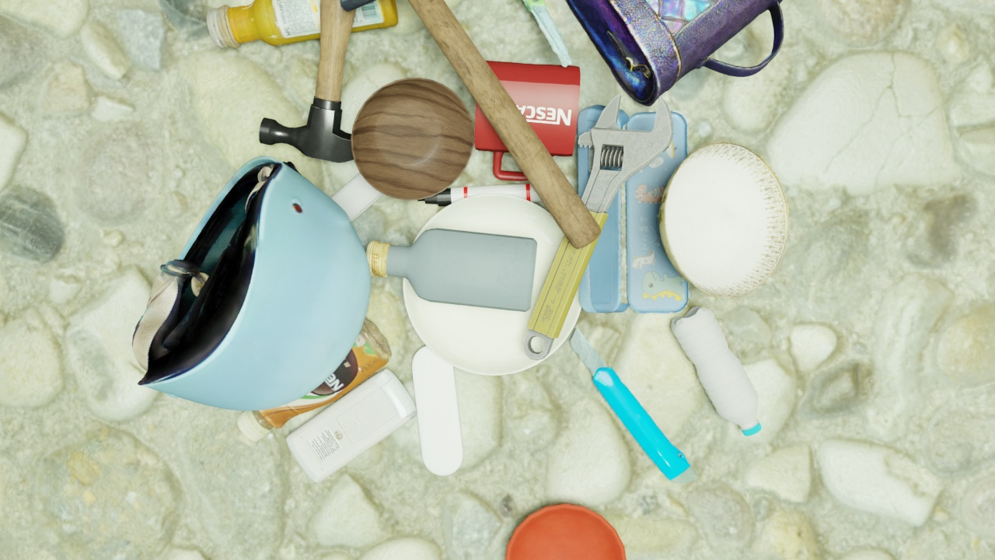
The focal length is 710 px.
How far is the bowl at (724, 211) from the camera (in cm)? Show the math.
Opposite edges: (723, 143), (723, 296)
Actual span: about 15.0 cm
Span in the image = 296 - 143 = 153 px
Distance = focal length * actual span / span in the image = 710 * 15.0 / 153 = 69.6 cm
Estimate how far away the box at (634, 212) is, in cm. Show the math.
Opposite edges: (635, 113), (637, 312)
Actual span: about 20.3 cm
Span in the image = sqrt((637 - 635)^2 + (312 - 113)^2) = 199 px
Distance = focal length * actual span / span in the image = 710 * 20.3 / 199 = 72.4 cm
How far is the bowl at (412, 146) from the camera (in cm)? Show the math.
Opposite edges: (351, 138), (474, 138)
Actual span: about 12.0 cm
Span in the image = 474 - 351 = 123 px
Distance = focal length * actual span / span in the image = 710 * 12.0 / 123 = 69.3 cm
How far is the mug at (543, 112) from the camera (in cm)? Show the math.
Opposite edges: (524, 63), (524, 181)
Actual span: about 11.7 cm
Span in the image = 181 - 63 = 118 px
Distance = focal length * actual span / span in the image = 710 * 11.7 / 118 = 70.4 cm
